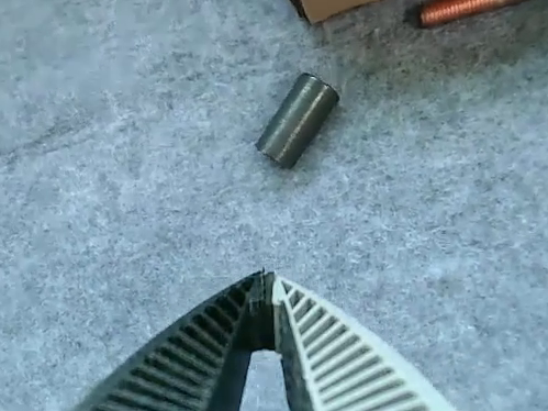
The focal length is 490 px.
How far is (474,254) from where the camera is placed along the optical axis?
0.18m

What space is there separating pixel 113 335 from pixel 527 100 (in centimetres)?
18.9

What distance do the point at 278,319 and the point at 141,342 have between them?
0.11m

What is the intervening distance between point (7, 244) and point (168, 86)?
104 mm

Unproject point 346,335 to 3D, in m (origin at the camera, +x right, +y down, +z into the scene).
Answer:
(0.015, 0.027, 0.101)

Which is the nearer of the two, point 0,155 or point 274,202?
point 274,202

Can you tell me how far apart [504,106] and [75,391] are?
0.692 ft

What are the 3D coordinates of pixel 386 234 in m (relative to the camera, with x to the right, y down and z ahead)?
(0.043, 0.011, 0.188)

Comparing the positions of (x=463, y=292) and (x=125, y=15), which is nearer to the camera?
(x=463, y=292)

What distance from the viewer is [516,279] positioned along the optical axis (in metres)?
0.18

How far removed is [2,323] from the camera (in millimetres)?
230

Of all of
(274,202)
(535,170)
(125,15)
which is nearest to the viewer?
(535,170)

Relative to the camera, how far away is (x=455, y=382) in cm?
18.0

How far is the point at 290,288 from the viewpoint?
0.399 feet

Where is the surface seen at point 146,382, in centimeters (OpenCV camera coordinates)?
(-2.2, 3.1, 8.8)

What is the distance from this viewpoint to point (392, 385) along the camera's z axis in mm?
87

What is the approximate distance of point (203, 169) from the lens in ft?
0.68

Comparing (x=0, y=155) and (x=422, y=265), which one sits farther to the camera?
(x=0, y=155)

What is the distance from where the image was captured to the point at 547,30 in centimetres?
17.6

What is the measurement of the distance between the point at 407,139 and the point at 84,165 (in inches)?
5.47

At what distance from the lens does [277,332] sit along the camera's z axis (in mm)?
118

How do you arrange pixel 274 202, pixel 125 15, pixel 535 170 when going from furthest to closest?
pixel 125 15 → pixel 274 202 → pixel 535 170

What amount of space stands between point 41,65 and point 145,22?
54 millimetres
